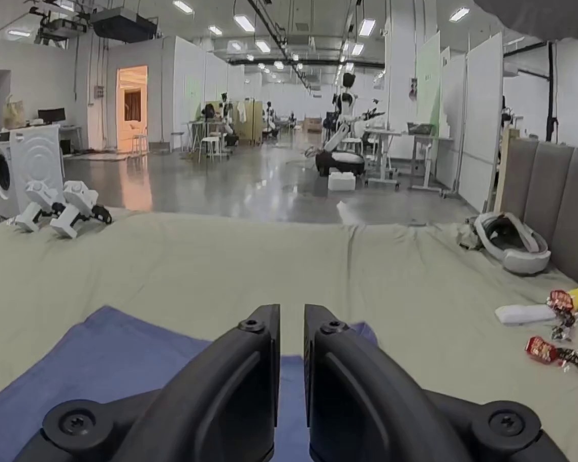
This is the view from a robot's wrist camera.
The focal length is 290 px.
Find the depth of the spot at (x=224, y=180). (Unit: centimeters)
401.9 cm
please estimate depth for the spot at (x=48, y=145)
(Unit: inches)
77.9 in
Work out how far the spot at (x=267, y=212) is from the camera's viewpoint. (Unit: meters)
2.733 m
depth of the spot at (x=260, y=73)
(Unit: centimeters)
668.9 cm
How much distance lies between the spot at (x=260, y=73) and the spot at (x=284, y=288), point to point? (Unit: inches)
291.6 in
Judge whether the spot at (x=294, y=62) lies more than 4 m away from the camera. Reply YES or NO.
YES
